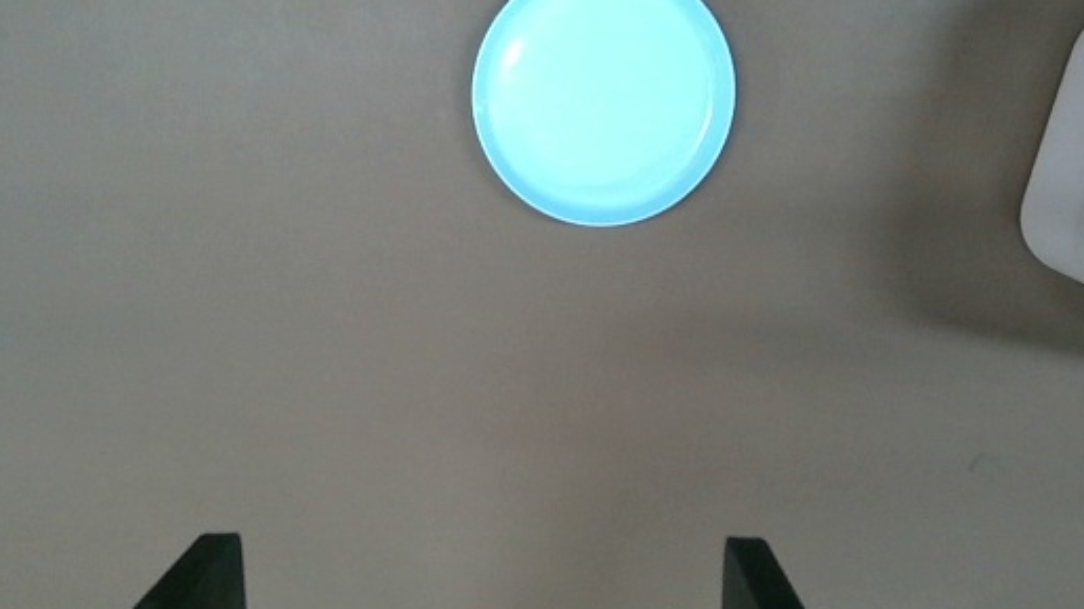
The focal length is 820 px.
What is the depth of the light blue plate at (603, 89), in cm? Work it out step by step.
Actual span ≈ 18.5 cm
Edge pixels: (473, 93), (734, 93)
Apparent span = 734 - 473 = 261 px
Distance from the camera = focal length * actual span / apparent span = 820 * 18.5 / 261 = 58.1 cm
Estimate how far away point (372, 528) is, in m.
0.68
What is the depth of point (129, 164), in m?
0.62
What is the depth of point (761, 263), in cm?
61.4
